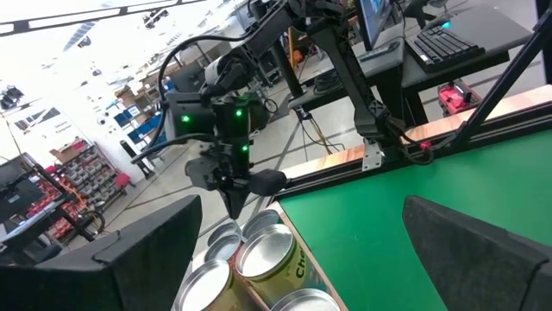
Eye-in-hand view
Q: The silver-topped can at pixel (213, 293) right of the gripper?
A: nope
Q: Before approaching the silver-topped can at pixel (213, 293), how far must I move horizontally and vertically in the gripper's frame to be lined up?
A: left: 7.5 cm / down: 16.4 cm
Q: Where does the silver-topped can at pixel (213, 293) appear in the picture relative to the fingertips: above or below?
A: below
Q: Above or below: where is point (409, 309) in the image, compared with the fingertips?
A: below
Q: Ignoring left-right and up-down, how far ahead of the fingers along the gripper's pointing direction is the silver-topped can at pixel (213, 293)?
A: 11.7 cm
